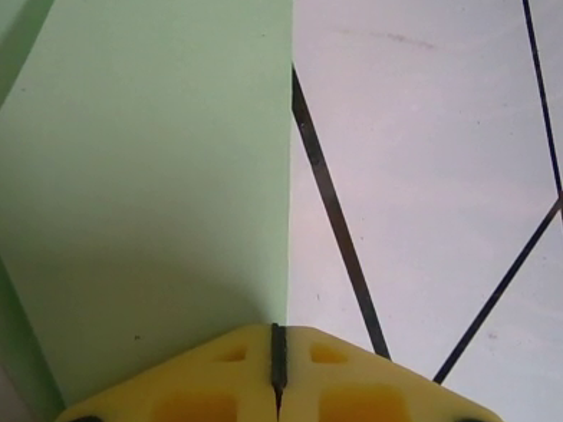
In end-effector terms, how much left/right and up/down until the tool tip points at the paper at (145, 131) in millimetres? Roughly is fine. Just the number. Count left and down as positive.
+19, -39
